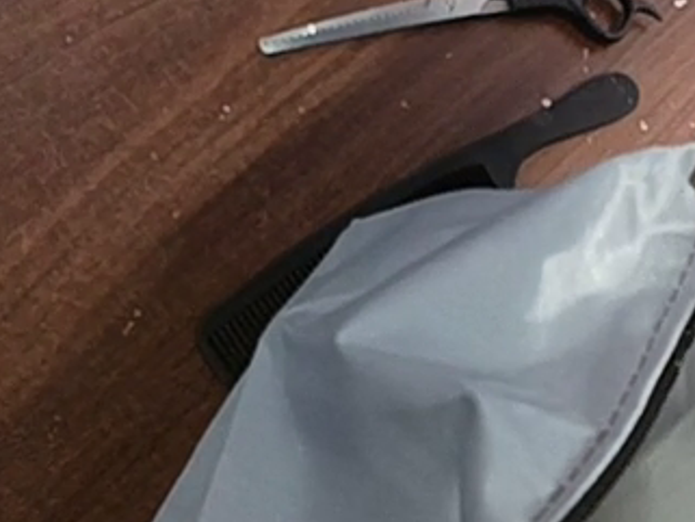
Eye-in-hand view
Could you check if the spot at pixel <633, 388> is closer to the camera than 5 inches? Reply YES or NO. -> YES.
Work out whether the spot at pixel <3, 126> or the spot at pixel <631, 367> is the more distant one. Reply in plain English. -> I think the spot at pixel <3, 126>.
As seen in the photo, which lies farther from the camera: the spot at pixel <661, 102> or the spot at pixel <605, 408>? Reply in plain English. -> The farther one is the spot at pixel <661, 102>.
Work out how far the spot at pixel <3, 126> is from the spot at pixel <633, 388>. No need to be exact. Reply in plain English. -> My estimate is 7 inches.
As seen in the photo, which lies farther from the camera: the spot at pixel <139, 302> or the spot at pixel <646, 185>? Reply in plain English. -> My answer is the spot at pixel <139, 302>.
Estimate the real-world distance between the spot at pixel <139, 302> and the spot at pixel <605, 408>. No need to be exact. Reply in plain English. -> It's about 5 inches.
Straight-line distance, the spot at pixel <661, 102> to the spot at pixel <646, 185>? No need to be exact. Reply in plain English. -> Roughly 7 inches in a straight line.
